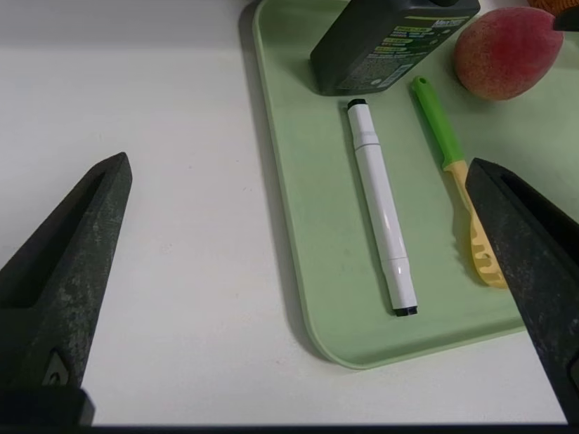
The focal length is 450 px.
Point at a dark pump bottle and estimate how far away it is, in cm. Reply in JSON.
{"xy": [414, 3], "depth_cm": 24.7}
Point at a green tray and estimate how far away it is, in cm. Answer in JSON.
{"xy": [554, 134], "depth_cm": 41.6}
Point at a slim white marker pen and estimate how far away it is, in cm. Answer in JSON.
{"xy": [373, 173], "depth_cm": 31.2}
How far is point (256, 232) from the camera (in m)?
0.285
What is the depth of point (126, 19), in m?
0.302
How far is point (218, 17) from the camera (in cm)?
32.8
